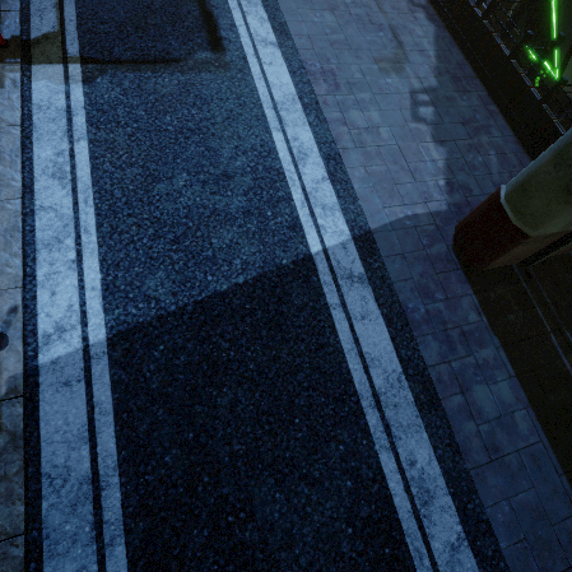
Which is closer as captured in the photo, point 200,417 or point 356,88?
point 200,417

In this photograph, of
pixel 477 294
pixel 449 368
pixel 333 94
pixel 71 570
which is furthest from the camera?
pixel 333 94

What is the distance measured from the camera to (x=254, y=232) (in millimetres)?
5790

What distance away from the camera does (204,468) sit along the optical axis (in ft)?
15.0

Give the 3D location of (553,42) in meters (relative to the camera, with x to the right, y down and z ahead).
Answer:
(5.30, -4.83, 7.62)

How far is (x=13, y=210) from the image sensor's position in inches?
201

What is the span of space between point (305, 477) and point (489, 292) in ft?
12.7

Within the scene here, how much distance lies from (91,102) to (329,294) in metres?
4.65

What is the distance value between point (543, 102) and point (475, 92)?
1.41 metres

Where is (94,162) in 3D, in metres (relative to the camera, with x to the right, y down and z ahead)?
(-2.72, -1.77, 5.65)

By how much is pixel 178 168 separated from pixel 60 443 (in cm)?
376

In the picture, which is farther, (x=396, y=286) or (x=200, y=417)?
(x=396, y=286)

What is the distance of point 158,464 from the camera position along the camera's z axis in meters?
4.50

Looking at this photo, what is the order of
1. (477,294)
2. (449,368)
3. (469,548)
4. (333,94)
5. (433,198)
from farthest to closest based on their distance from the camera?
(333,94) → (433,198) → (477,294) → (449,368) → (469,548)

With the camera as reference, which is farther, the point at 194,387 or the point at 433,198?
the point at 433,198

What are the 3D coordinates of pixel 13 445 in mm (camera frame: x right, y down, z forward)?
(-2719, 1562, 4253)

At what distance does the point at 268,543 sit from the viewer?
4.47 meters

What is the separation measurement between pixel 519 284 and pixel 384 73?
4.78 meters

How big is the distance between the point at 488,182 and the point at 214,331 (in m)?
5.59

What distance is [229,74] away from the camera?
688 centimetres

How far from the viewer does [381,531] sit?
15.6 feet

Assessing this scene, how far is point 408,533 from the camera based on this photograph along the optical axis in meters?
4.80

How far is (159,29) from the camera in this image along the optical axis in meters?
6.92
